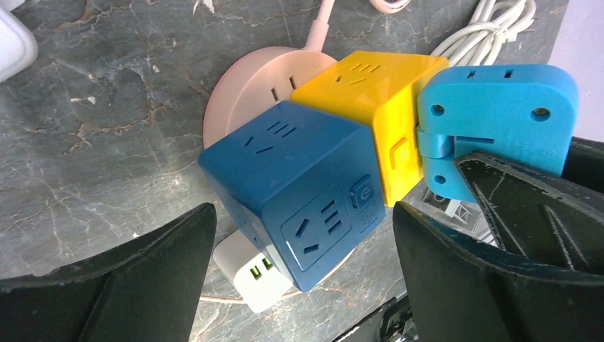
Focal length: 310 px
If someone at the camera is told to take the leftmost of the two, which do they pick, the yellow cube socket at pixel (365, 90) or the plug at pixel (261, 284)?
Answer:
The plug
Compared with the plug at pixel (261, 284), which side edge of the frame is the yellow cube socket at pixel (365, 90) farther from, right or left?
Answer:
Left
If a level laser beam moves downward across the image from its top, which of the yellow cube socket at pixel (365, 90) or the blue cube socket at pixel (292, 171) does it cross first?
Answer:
The yellow cube socket
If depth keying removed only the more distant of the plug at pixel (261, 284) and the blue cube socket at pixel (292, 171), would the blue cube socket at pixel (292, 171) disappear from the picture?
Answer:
No
